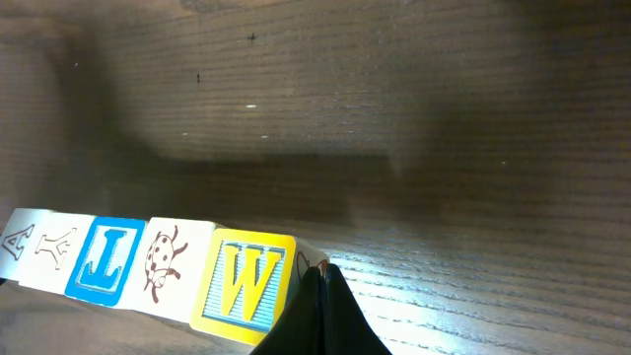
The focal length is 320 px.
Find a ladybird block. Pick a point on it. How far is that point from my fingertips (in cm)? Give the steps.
Where the fingertips would meet: at (311, 293), depth ~ 9.5 cm
Ladybird block: at (168, 267), depth ~ 10.3 cm
Forward = object depth - fingertip depth = 10.3 - 9.5 = 0.8 cm
Right of the fingertips ~ -4.6 cm
Down from the fingertips ~ -0.5 cm
Distance = sqrt(forward**2 + right**2 + down**2) = sqrt(0.8**2 + (-4.6)**2 + (-0.5)**2) = 4.7 cm
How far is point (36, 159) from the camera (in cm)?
22.3
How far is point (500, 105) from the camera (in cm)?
12.5
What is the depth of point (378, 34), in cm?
14.2
